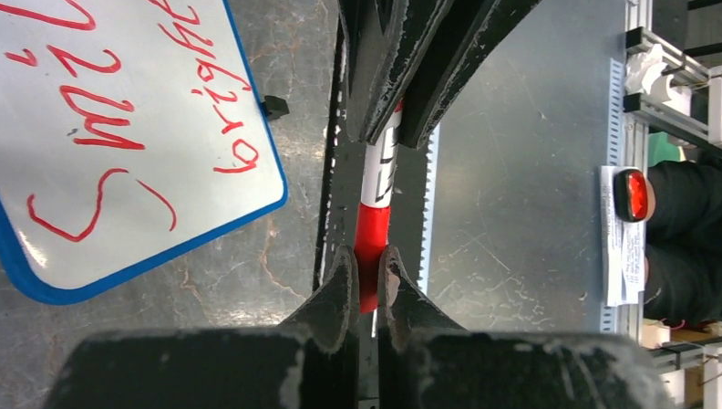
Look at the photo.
Verify: the spot at x=261, y=113 has smaller depth from the camera than the spot at x=54, y=238.
(A) No
(B) Yes
A

Need depth of the spot at x=530, y=303 from the camera.
(A) 0.360 m
(B) 0.727 m
(C) 1.032 m
(D) 0.511 m
D

Is the distance from the camera to the spot at x=428, y=184 smaller than the distance from the camera to the spot at x=365, y=204?
(A) No
(B) Yes
A

